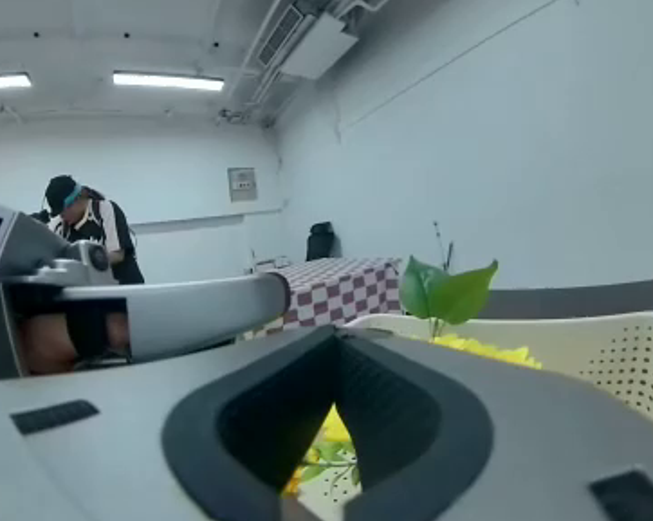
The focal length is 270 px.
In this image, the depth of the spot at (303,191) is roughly 12 feet.
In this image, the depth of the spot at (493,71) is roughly 4 feet.
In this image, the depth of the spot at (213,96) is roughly 11 feet.
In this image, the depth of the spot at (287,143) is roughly 13 feet.
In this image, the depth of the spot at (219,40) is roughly 8 feet.
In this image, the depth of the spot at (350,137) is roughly 9 feet.
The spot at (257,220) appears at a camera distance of 14 feet.
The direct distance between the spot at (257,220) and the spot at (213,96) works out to 7 feet.
